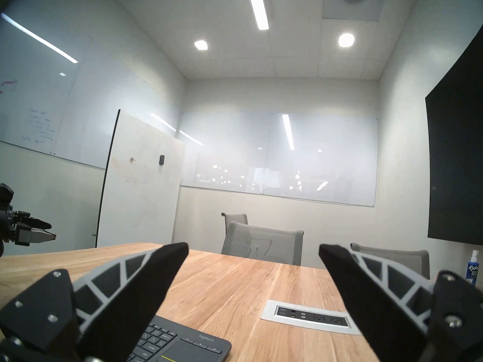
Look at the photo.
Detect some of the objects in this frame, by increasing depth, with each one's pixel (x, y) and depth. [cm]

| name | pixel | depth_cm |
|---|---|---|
| gray mesh chair | [418, 261] | 101.1 |
| gray mesh chair | [241, 240] | 122.1 |
| gray mesh chair | [242, 218] | 222.0 |
| white mobile whiteboard | [142, 177] | 233.9 |
| wall-mounted whiteboard | [327, 158] | 280.3 |

